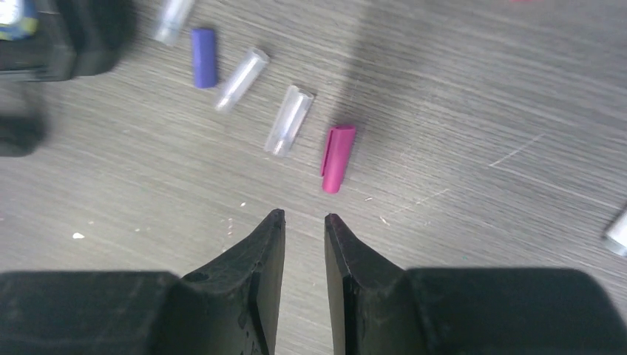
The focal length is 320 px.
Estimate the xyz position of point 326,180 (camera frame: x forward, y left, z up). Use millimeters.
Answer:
(188, -10, 1)

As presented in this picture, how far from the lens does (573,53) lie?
0.141 metres

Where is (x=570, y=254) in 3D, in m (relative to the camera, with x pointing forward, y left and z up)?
(0.184, -0.152, -0.043)

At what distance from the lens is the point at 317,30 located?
160 millimetres

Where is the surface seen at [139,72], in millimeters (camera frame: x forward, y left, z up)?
(192, 103, 66)

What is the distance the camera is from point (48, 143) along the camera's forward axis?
235 millimetres

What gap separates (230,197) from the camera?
0.221 metres

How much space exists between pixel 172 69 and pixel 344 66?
101 millimetres

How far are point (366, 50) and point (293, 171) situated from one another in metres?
0.081

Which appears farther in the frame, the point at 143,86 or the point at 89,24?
the point at 143,86

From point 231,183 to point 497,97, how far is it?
0.532ft

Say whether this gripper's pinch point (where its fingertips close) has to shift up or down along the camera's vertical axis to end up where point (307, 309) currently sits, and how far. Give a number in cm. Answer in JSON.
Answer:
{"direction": "down", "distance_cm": 8.4}

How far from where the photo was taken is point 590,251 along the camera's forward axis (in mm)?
181

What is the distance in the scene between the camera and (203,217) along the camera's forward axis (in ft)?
0.769

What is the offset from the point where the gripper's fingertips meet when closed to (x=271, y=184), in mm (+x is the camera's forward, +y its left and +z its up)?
(59, 22, 16)

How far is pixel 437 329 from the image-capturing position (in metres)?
0.031

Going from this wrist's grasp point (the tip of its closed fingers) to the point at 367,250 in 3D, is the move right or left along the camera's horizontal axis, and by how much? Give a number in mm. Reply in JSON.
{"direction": "right", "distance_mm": 21}

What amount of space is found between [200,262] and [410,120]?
7.67 inches

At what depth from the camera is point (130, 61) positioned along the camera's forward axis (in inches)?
7.48

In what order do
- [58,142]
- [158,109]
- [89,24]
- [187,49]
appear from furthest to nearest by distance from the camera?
[58,142], [158,109], [187,49], [89,24]

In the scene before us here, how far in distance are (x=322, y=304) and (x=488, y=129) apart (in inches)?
6.71

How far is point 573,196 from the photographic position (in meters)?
0.169

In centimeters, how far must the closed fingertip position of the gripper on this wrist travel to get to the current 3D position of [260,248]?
5.3

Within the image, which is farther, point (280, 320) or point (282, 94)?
point (280, 320)

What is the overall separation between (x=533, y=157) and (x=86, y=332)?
0.637 feet

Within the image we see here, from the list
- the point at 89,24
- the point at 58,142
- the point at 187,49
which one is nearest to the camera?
the point at 89,24

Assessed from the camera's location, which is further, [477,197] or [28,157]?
[28,157]
